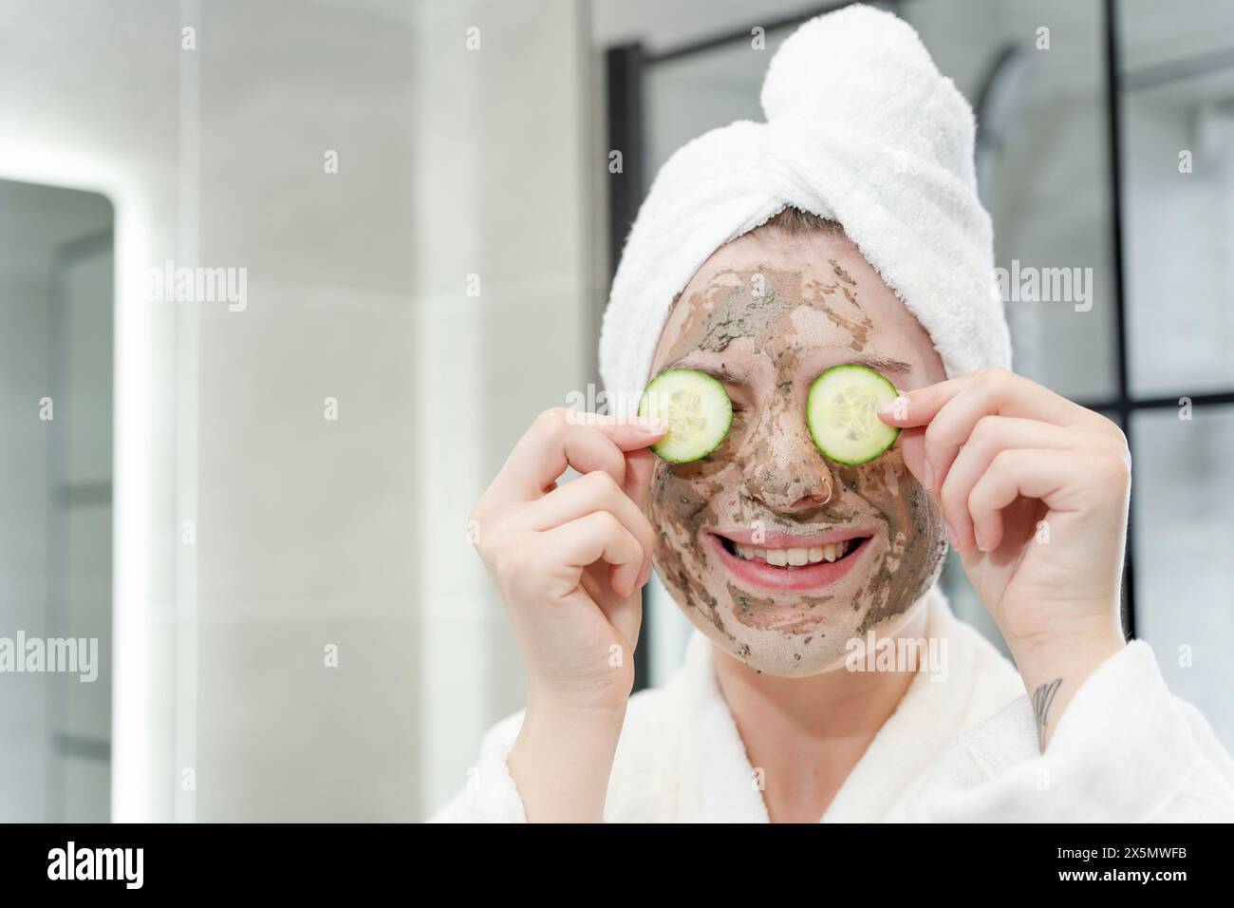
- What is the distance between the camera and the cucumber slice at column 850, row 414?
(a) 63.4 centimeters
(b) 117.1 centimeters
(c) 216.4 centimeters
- (a) 63.4 centimeters
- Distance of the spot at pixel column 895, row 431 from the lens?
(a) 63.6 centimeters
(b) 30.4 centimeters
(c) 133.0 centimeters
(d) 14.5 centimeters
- (a) 63.6 centimeters
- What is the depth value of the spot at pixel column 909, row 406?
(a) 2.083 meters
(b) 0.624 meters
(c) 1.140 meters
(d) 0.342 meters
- (b) 0.624 meters
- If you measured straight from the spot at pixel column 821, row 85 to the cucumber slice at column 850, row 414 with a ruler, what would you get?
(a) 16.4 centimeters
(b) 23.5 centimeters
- (a) 16.4 centimeters
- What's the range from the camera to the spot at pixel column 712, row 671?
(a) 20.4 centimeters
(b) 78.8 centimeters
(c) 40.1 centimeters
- (b) 78.8 centimeters
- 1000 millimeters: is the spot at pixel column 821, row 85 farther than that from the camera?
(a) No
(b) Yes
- (a) No
